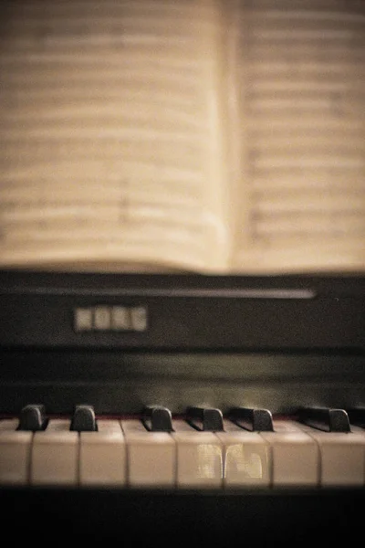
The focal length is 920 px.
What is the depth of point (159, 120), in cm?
55.7
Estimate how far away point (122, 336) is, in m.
0.542
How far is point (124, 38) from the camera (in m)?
0.570
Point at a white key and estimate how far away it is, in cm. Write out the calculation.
Pixel: (149, 456)
Edge pixels: (132, 419), (162, 486)
Apparent span = sqrt((162 - 132)**2 + (486 - 419)**2) = 73 px
Real span ~ 3.7 cm
Distance = focal length * real span / apparent span = 920 * 3.7 / 73 = 46.6 cm
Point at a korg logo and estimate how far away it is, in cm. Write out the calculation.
Pixel: (110, 318)
Edge pixels: (74, 319), (147, 318)
Apparent span = sqrt((147 - 74)**2 + (319 - 318)**2) = 73 px
Real span ~ 4.3 cm
Distance = focal length * real span / apparent span = 920 * 4.3 / 73 = 54.2 cm
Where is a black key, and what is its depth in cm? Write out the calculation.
Pixel: (325, 419)
Edge pixels: (298, 414), (349, 423)
Apparent span = sqrt((349 - 298)**2 + (423 - 414)**2) = 52 px
Real span ~ 2.8 cm
Distance = focal length * real span / apparent span = 920 * 2.8 / 52 = 49.5 cm
